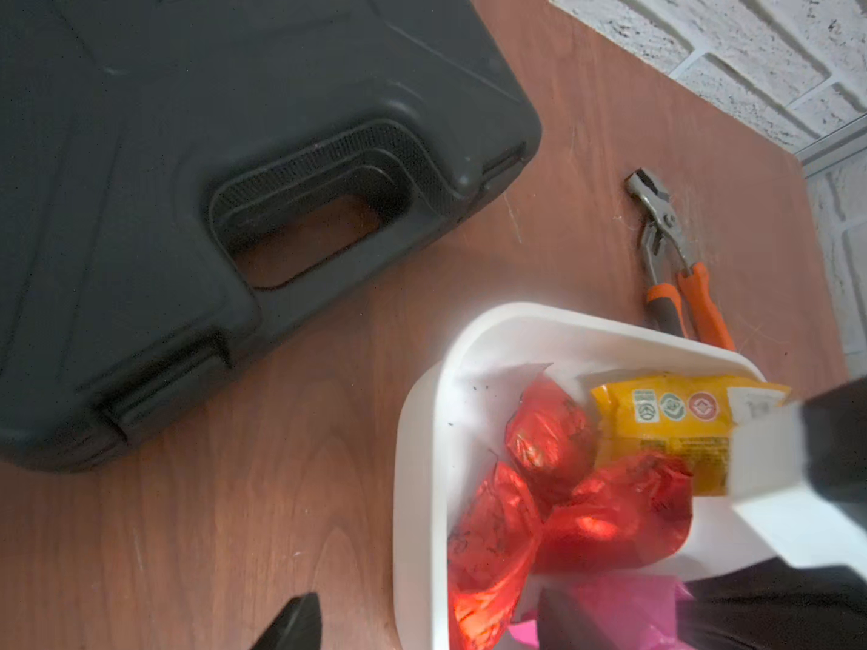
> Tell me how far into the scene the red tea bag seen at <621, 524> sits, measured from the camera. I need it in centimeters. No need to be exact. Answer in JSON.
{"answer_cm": 19}
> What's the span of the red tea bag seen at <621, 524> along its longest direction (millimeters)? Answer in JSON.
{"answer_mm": 72}
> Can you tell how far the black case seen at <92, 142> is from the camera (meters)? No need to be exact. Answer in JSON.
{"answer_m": 0.11}
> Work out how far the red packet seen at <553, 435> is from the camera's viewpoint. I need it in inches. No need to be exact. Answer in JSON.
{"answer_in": 8}
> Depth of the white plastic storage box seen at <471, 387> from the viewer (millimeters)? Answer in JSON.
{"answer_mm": 221}
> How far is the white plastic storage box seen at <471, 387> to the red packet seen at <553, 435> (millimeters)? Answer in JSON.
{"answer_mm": 48}
